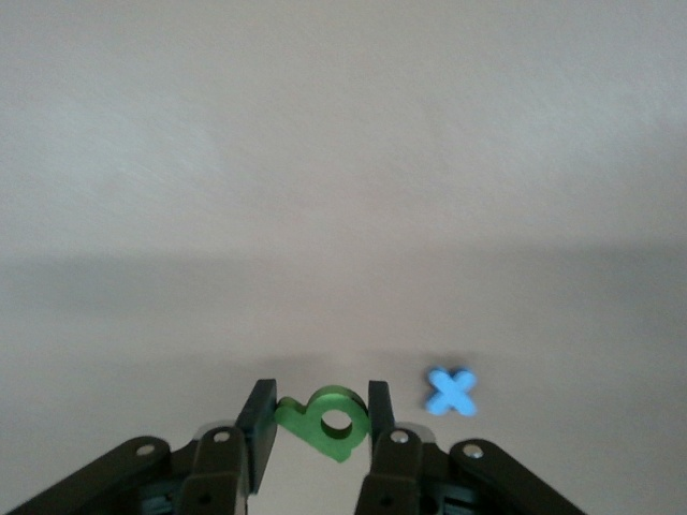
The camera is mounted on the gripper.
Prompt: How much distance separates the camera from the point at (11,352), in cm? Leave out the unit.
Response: 22.8

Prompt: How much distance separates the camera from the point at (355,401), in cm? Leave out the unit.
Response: 14.7

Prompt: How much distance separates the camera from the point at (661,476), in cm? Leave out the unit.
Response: 22.1

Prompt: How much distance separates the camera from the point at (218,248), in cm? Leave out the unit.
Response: 21.5

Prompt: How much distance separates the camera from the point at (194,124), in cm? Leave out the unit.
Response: 20.8

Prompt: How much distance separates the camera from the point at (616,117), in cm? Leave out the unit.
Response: 19.8

